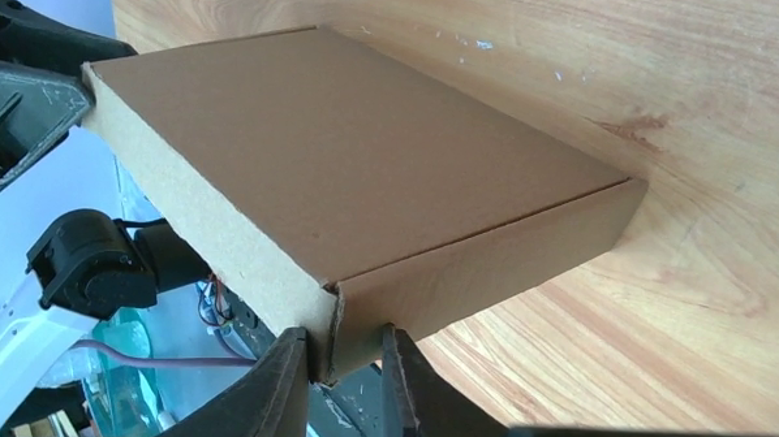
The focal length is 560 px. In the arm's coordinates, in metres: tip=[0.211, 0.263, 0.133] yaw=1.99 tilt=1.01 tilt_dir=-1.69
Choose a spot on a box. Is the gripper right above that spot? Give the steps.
Box: at (378, 206)
Going straight down, the gripper lands at: (589, 236)
Error right in the picture ≈ -0.013 m
Error up in the picture ≈ 0.028 m
Picture right, in the arm's axes = (cos(yaw), sin(yaw)) = (cos(1.99), sin(1.99)) = (-0.407, 0.913)
Picture up, in the arm's axes = (-sin(yaw), cos(yaw)) = (-0.913, -0.407)
Move = error right · picture right + error up · picture up = -0.013 · (-0.407, 0.913) + 0.028 · (-0.913, -0.407) = (-0.020, -0.023) m
Goal = tip + move = (0.211, 0.263) + (-0.020, -0.023) = (0.191, 0.240) m
Distance to move = √((-0.020)² + (-0.023)²) = 0.030 m
Lined up (within 0.02 m)? 0.030 ≥ 0.02, so no
